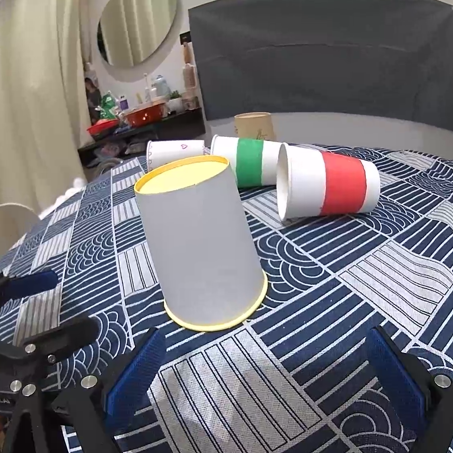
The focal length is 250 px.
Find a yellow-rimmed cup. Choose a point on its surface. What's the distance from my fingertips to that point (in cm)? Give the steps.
Where the fingertips would meet: pixel (264, 328), depth ≈ 12.9 cm
Yellow-rimmed cup: pixel (205, 250), depth ≈ 12.1 cm
Ahead = object depth − fingertip depth = 12.1 − 12.9 = -0.8 cm
Right of the fingertips ≈ -2.9 cm
Down from the fingertips ≈ -4.1 cm
Straight-line distance = √(ahead² + right² + down²) = √((-0.8)² + (-2.9)² + (-4.1)²) = 5.1 cm
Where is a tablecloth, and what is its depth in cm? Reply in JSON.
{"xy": [424, 282], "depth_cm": 15.7}
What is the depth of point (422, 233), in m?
0.20
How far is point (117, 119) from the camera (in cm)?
94.9
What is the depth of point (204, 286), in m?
0.13
